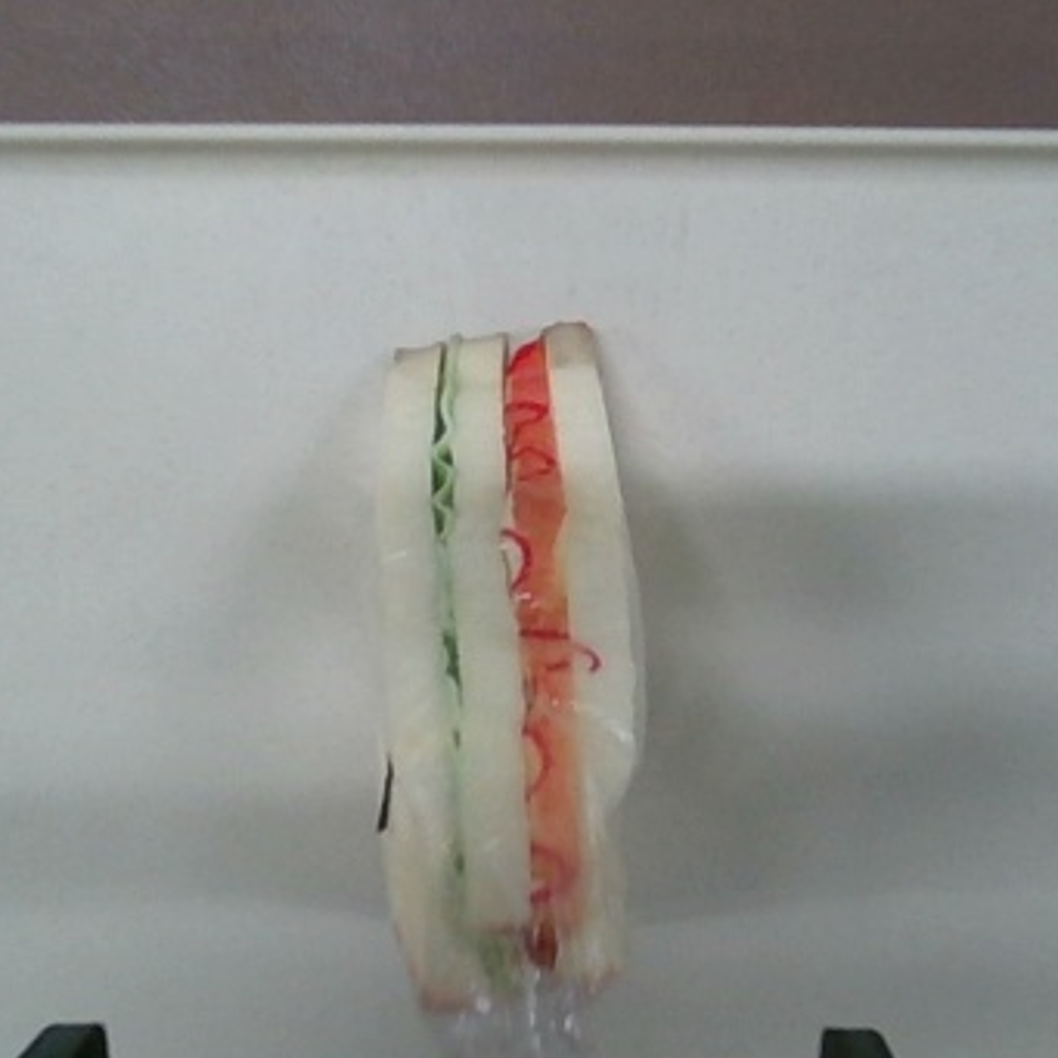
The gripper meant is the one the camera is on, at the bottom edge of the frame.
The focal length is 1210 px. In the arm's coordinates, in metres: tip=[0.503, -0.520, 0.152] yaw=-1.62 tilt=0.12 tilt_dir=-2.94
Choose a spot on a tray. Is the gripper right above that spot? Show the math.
Tray: at (13, 395)
Spot straight below the gripper: (485, 870)
Gap right in the image ≈ -0.111 m
Gap up in the image ≈ 0.079 m
Image right, in the arm's axes = (cos(yaw), sin(yaw)) = (cos(-1.62), sin(-1.62)) = (-0.049, -0.999)
Image up, in the arm's axes = (-sin(yaw), cos(yaw)) = (0.999, -0.049)
Move = gap right × image right + gap up × image up = -0.111 × (-0.049, -0.999) + 0.079 × (0.999, -0.049) = (0.084, 0.107) m
Goal = tip + move = (0.503, -0.520) + (0.084, 0.107) = (0.587, -0.413) m
Distance to move = √(0.084² + 0.107²) = 0.136 m
Lined up (within 0.02 m)? 0.136 ≥ 0.02, so no
